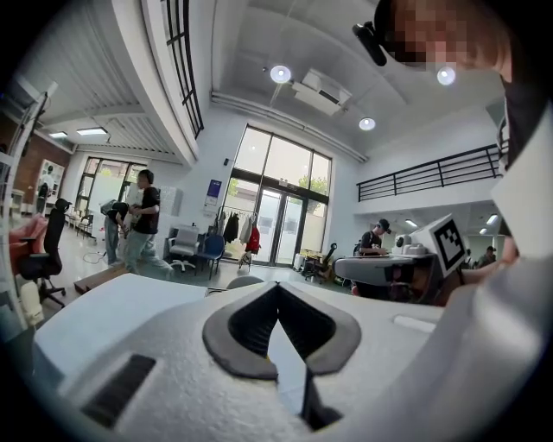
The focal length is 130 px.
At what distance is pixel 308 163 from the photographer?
4.64m

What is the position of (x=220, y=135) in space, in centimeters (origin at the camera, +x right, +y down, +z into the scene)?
(-166.6, -249.2, 338.0)

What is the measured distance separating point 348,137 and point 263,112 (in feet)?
12.18

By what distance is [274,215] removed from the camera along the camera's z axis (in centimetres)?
412.8

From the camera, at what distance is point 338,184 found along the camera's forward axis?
4603mm

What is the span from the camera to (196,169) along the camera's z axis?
3125 millimetres

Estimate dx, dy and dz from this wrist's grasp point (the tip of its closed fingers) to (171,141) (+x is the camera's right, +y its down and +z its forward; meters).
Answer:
(-1.934, -1.463, 1.701)

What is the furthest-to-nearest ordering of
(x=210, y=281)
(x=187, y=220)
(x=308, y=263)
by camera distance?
(x=308, y=263), (x=187, y=220), (x=210, y=281)

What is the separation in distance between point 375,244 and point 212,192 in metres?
3.71

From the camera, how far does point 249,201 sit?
382.7cm

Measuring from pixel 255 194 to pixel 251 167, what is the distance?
35.43 inches

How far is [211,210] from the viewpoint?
3.23m

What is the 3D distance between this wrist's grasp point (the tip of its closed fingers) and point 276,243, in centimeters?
405.4

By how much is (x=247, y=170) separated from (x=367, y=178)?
461.8 centimetres

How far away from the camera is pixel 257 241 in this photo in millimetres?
3279

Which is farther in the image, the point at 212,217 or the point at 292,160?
the point at 292,160

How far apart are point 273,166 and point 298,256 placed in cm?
306.7

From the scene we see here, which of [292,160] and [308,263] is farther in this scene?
[292,160]

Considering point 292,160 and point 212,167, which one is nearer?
point 212,167

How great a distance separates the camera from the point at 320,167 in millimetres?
4813

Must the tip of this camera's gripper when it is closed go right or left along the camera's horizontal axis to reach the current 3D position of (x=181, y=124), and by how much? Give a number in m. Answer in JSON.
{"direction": "left", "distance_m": 1.714}

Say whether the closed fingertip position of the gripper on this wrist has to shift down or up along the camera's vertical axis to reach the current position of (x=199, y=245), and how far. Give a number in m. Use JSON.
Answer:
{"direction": "down", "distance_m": 0.588}

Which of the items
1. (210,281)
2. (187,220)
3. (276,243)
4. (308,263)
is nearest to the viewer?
(210,281)

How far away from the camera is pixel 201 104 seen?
2.69 metres

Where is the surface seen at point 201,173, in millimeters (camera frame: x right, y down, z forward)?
(-2022, -1210, 3174)

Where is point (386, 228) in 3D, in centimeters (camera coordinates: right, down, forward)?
(165.2, 16.5, 159.8)

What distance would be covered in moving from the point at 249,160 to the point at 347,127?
417.5 cm
